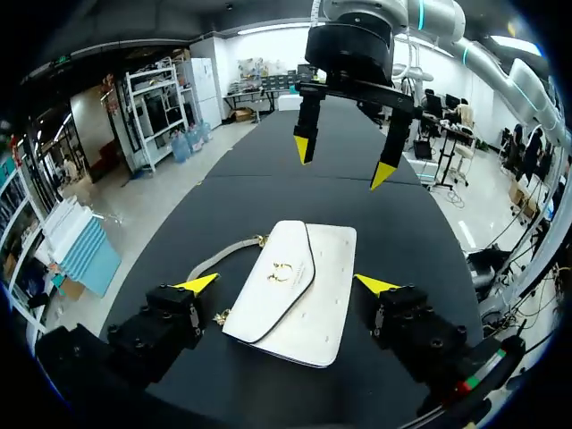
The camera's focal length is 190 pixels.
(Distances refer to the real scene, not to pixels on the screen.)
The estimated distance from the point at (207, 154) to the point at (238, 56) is 3.75 meters.
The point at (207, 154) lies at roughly 2.99 meters from the camera.
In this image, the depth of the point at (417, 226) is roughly 0.35 meters.
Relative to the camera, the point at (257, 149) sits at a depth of 0.72 meters.
